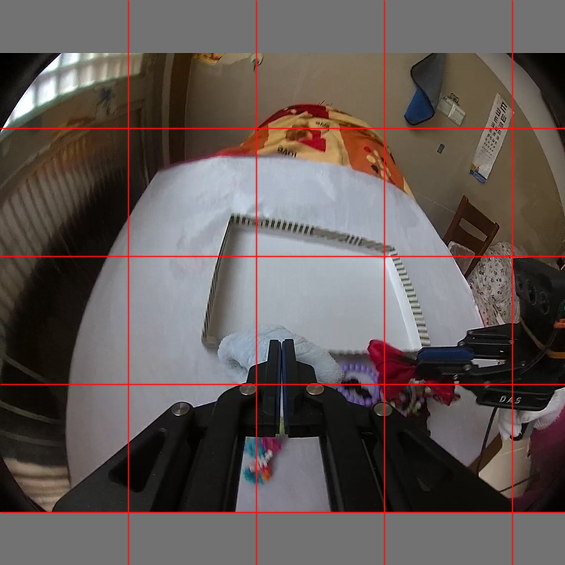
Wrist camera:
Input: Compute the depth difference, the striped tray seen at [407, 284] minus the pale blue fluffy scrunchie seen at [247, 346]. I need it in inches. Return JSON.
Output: {"result_in": 8.8}
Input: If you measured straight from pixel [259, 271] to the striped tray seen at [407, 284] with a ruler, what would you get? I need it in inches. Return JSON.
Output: {"result_in": 10.7}
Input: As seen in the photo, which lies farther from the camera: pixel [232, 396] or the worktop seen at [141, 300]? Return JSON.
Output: {"result": "worktop seen at [141, 300]"}
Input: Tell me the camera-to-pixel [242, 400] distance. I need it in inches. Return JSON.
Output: {"result_in": 2.8}
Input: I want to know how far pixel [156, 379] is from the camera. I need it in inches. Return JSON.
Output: {"result_in": 8.3}
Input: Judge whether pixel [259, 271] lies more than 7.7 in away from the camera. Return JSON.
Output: {"result": true}
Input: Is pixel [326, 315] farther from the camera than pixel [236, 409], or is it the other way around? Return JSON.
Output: {"result": "pixel [326, 315]"}
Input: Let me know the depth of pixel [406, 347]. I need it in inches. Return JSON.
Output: {"result_in": 12.3}
